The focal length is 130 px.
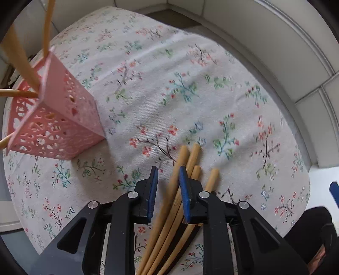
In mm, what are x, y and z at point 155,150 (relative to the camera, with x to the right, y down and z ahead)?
(-14, 12, 138)

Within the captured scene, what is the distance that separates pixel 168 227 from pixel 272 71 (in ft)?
2.445

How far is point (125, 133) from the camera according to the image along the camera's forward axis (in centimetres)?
14.3

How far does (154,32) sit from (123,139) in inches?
8.12

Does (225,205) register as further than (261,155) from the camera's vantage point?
No

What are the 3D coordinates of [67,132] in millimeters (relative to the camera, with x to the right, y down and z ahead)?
(-88, -5, 88)

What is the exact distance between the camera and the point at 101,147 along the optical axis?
14.0cm

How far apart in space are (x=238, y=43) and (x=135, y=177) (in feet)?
2.651

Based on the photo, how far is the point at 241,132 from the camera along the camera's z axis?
140mm

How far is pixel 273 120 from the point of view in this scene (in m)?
0.142

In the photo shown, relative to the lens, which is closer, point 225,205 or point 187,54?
point 225,205

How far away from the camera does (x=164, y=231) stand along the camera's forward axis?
11.4 cm

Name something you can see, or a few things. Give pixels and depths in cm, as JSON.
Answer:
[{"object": "pink lattice holder", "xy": [57, 126], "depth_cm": 7.3}, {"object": "floral tablecloth", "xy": [170, 74], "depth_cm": 15.9}]

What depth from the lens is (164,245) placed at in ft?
0.361

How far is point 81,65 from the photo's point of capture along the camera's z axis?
17.2 centimetres

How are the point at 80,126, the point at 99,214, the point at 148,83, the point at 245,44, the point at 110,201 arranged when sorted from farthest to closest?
1. the point at 245,44
2. the point at 148,83
3. the point at 110,201
4. the point at 80,126
5. the point at 99,214

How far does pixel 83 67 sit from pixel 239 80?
0.259 m

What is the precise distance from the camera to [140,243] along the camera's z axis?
11.4cm
